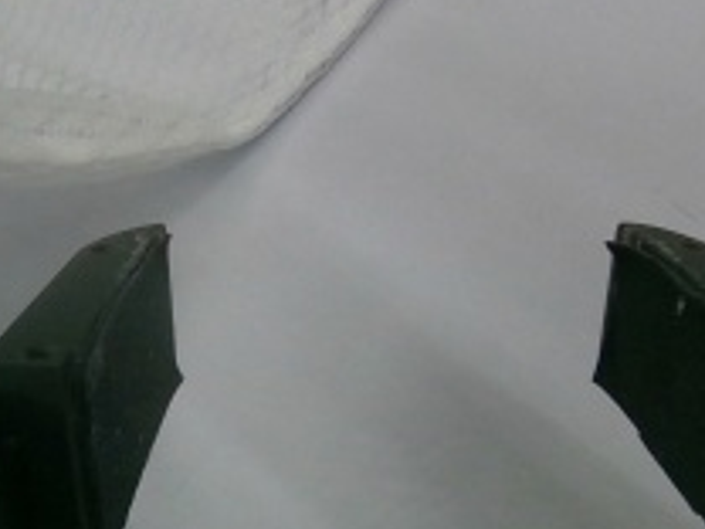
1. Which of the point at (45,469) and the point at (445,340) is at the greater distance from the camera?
the point at (445,340)
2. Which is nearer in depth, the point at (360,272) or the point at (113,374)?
the point at (113,374)
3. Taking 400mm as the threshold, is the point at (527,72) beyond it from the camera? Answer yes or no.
no
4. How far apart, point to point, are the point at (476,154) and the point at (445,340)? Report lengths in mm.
~46mm
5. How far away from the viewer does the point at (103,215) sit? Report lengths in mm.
~161mm
